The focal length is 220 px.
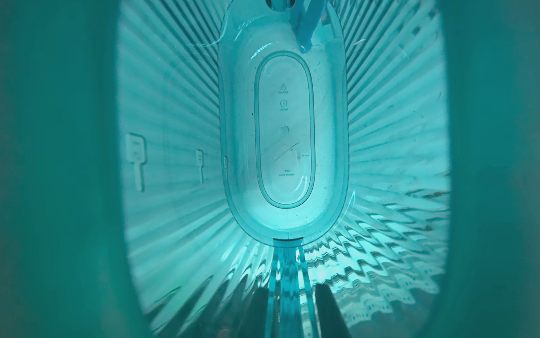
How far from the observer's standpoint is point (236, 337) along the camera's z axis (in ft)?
0.197

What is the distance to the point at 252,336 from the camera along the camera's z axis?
0.061m

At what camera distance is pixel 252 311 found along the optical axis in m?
0.068

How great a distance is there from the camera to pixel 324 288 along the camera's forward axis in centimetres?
7.0
